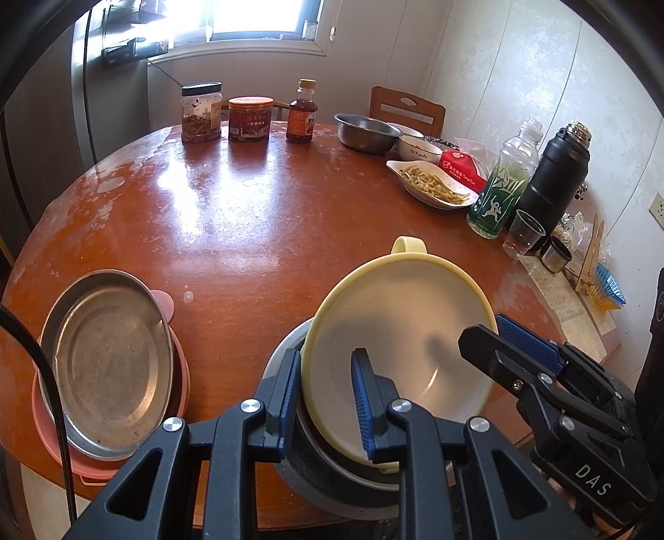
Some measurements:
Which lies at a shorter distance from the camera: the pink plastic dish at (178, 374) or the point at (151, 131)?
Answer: The pink plastic dish at (178, 374).
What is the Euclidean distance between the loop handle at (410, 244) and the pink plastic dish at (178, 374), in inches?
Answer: About 6.3 inches.
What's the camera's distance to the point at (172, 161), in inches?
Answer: About 15.9 inches.
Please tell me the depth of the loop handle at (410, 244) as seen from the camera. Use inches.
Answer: About 5.3 inches.
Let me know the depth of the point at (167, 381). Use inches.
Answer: About 5.2 inches.
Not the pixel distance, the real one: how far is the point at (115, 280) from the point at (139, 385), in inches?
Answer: About 3.1 inches.
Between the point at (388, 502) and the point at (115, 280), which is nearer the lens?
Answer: The point at (388, 502).
